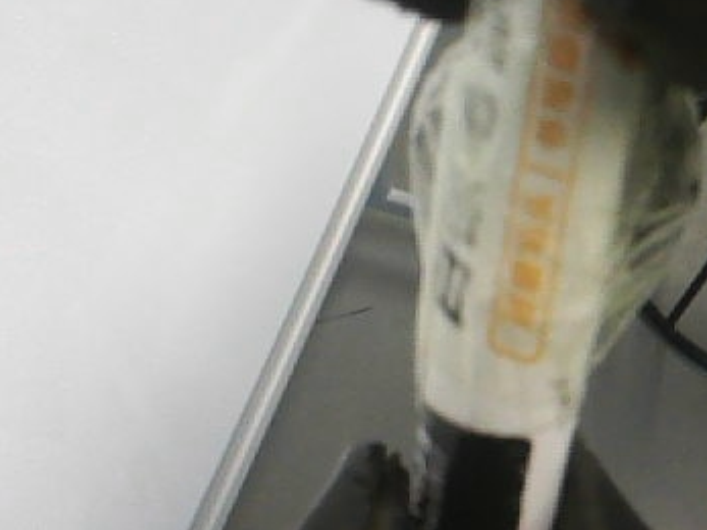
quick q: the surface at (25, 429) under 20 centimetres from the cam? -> no
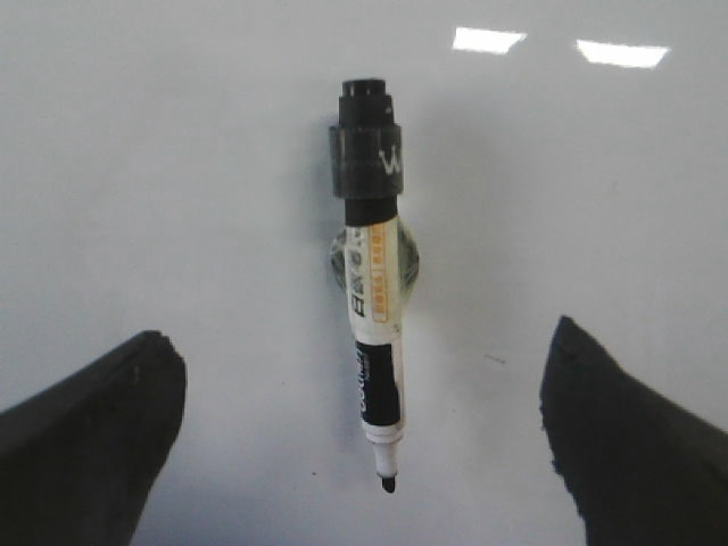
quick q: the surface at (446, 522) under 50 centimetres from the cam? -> yes
